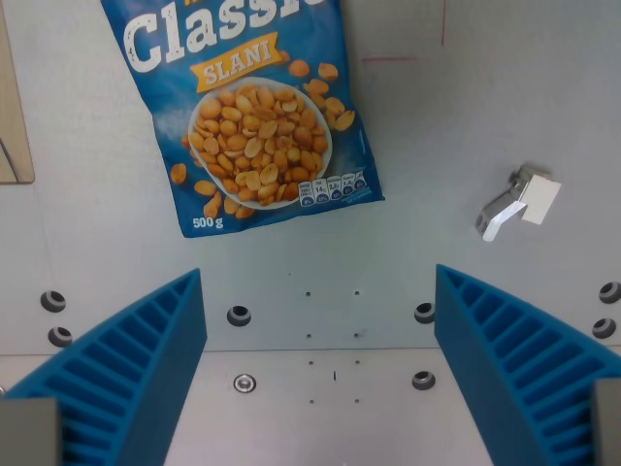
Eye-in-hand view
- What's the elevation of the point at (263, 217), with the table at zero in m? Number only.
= 0.024
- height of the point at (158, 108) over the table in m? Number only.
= 0.026
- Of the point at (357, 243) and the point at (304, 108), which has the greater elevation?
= point at (304, 108)
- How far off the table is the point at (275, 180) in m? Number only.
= 0.025
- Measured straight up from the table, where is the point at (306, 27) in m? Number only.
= 0.041
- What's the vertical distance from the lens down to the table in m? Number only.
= 0.380
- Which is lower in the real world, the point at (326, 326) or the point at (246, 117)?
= point at (326, 326)
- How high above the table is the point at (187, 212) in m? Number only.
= 0.018
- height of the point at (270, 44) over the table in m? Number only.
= 0.040
